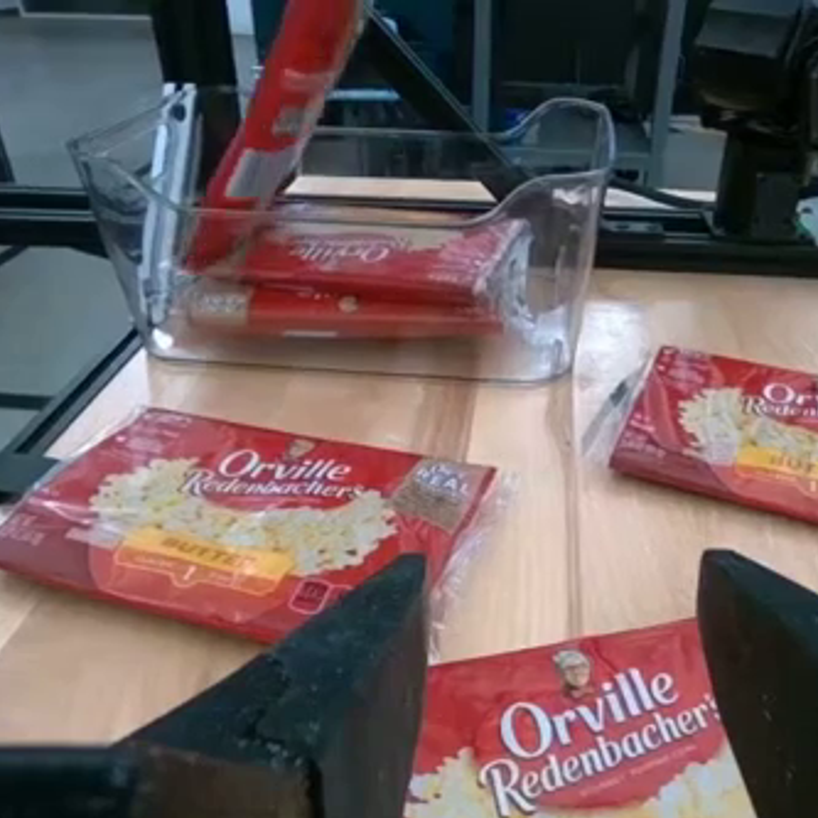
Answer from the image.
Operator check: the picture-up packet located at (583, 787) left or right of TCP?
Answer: Right.
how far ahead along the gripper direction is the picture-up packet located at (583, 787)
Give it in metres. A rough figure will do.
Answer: 0.06 m.
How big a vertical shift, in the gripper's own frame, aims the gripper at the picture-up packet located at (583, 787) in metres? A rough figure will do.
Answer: 0.09 m down.
